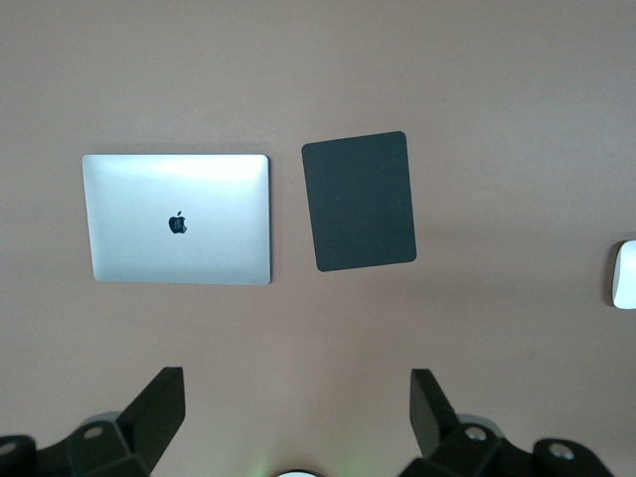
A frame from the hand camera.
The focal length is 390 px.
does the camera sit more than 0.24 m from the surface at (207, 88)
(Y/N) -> Y
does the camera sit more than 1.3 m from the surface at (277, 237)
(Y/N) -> N
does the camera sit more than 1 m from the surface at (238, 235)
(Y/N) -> N
